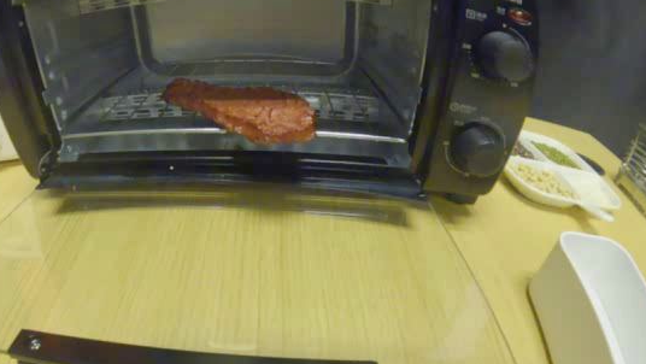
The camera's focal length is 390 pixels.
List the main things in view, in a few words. Toaster oven, reddish meat-like piece, divided dish, white container, table
Tell me the distance from the viewpoint to the black toaster oven seen at [480, 68]. About 21.5 cm from the camera.
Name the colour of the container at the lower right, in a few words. White
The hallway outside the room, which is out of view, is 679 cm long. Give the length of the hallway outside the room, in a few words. 679 cm
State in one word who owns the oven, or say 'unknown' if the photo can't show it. Unknown
Calculate the distance from the surface at [233, 210] to the black toaster oven seen at [480, 68]. I'd say 19.7 cm.
Camera-to-surface at [176, 177] range? It's 24.4 cm away.
